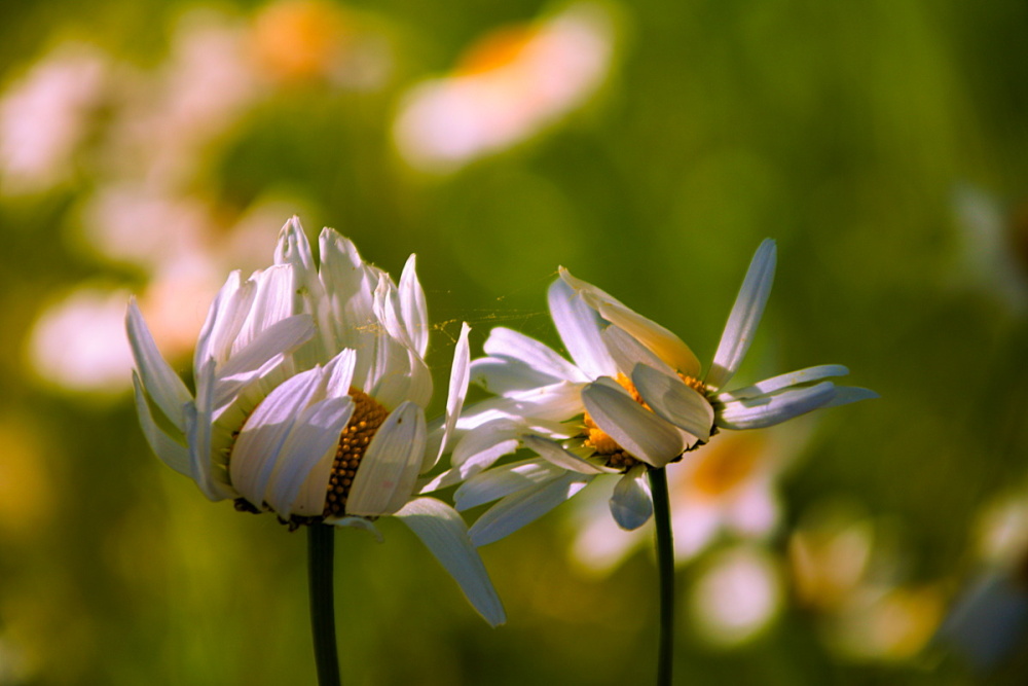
What would the white petal seen at (744, 316) measure tip to tip?
A. 3.9cm
B. 8.3cm
C. 17.6cm
D. 1.8cm
=> D
Length of the straight line joining the daisy with yellow center seen at (616, 403) and the white petal seen at (744, 316)? Report lengths in centimeters.
=> 2.2cm.
distance camera the white petal seen at (744, 316)
A. 27.7cm
B. 15.6cm
C. 5.0cm
D. 8.8cm
=> B
